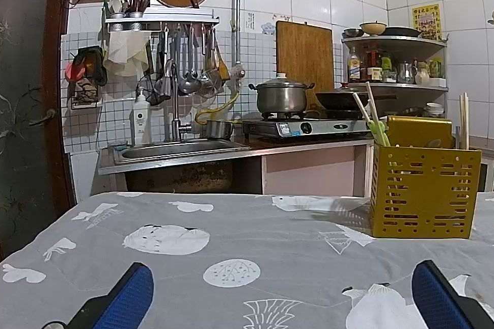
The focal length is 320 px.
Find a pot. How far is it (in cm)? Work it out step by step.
Position in the image: (217, 129)
Opposite edges: (202, 128), (233, 131)
Span in the image = √((233 − 202)² + (131 − 128)²) = 31 px
Physical span ≈ 16.5 cm
Depth = focal length × physical span ÷ span in the image = 320 × 16.5 ÷ 31 = 170.3 cm
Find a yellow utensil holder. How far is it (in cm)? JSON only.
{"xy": [423, 191], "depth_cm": 39.8}
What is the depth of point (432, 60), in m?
1.943
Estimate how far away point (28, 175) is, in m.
1.233
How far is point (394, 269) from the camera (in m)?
0.334
